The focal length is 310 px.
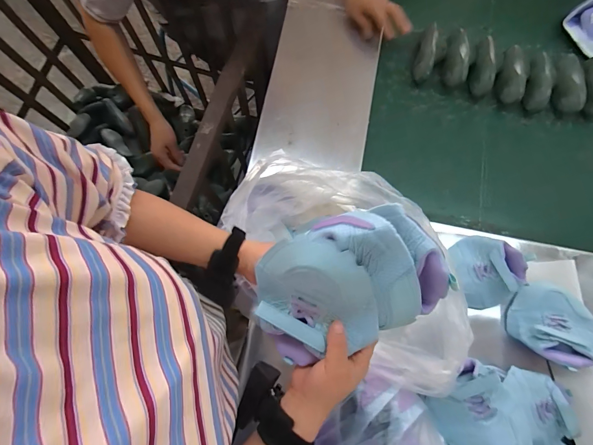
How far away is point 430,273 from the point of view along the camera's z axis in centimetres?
32.1

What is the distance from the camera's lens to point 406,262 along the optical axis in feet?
1.03

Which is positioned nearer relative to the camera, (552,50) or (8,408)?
(8,408)

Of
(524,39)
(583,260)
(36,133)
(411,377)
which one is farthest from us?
(524,39)

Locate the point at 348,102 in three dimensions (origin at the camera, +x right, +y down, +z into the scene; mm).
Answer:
(123, -281, 733)

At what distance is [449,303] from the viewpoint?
18.86 inches

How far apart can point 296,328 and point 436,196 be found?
530 mm

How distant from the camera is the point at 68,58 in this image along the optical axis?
1612 mm

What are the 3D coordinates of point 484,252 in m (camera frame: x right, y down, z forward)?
(0.375, 0.059, 0.623)

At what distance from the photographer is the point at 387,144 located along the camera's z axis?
727 mm

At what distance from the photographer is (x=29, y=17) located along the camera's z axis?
1.38m

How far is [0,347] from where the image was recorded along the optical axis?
6.51 inches

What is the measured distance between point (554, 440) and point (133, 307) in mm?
724

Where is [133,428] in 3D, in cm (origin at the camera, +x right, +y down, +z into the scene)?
(-10.3, 13.0, 19.7)

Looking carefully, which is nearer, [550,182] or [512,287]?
[512,287]

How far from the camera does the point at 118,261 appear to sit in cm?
23.1

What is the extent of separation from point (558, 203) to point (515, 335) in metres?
0.35

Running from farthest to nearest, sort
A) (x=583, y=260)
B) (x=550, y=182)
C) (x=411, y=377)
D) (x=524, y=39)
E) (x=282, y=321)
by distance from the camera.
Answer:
(x=524, y=39) → (x=550, y=182) → (x=583, y=260) → (x=411, y=377) → (x=282, y=321)

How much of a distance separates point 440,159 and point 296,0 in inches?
20.81

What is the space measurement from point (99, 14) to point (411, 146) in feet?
2.46

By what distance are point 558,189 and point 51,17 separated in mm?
1471

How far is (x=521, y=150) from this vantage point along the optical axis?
2.490 ft

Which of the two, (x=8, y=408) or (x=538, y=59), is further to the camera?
(x=538, y=59)
